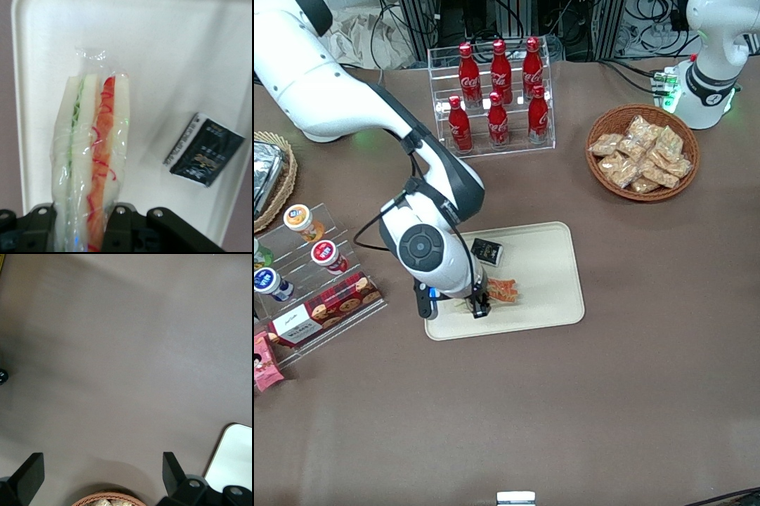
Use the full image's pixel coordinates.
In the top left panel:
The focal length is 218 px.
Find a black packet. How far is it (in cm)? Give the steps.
Pixel: (205, 150)
Edges: (185, 178), (221, 124)
Span in pixels = sqrt((221 - 185)**2 + (178 - 124)**2) = 65 px
Physical span ~ 6.9 cm
Depth = focal length * physical span / span in pixels = 218 * 6.9 / 65 = 23.1 cm
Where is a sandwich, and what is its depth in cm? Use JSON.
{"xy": [90, 168], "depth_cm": 12.7}
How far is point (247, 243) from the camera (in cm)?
31.4
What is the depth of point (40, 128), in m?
0.238
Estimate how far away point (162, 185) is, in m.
0.271
